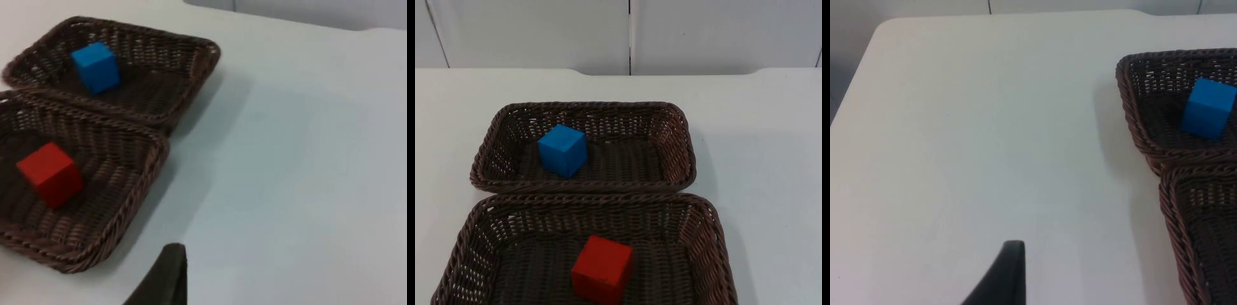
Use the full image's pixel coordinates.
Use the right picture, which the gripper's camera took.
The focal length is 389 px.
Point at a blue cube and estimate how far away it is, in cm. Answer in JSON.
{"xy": [1209, 108], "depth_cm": 46.5}
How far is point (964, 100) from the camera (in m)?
0.590
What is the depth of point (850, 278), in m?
0.412
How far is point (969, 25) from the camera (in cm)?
72.4
